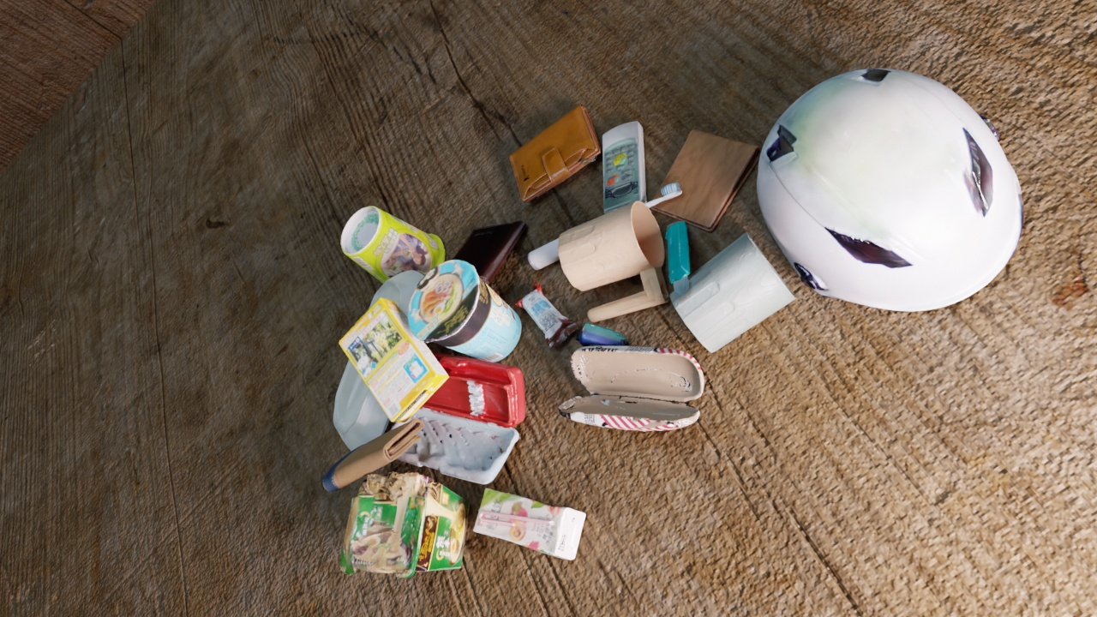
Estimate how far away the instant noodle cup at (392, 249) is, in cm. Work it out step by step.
Edge pixels: (350, 216), (443, 262)
Actual span: about 15.1 cm
Span in the image = sqrt((443 - 350)^2 + (262 - 216)^2) = 104 px
Focal length: about 790 px
Depth = focal length * actual span / span in the image = 790 * 15.1 / 104 = 114.7 cm
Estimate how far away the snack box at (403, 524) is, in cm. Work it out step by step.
Edge pixels: (347, 524), (466, 524)
Actual span: about 13.9 cm
Span in the image = 466 - 347 = 119 px
Depth = focal length * actual span / span in the image = 790 * 13.9 / 119 = 92.3 cm
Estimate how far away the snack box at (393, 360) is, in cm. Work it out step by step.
Edge pixels: (358, 319), (423, 405)
Actual span: about 13.6 cm
Span in the image = sqrt((423 - 358)^2 + (405 - 319)^2) = 108 px
Depth = focal length * actual span / span in the image = 790 * 13.6 / 108 = 99.5 cm
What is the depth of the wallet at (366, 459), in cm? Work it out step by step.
Edge pixels: (322, 482), (422, 429)
Actual span: about 14.0 cm
Span in the image = sqrt((422 - 322)^2 + (482 - 429)^2) = 113 px
Depth = focal length * actual span / span in the image = 790 * 14.0 / 113 = 97.9 cm
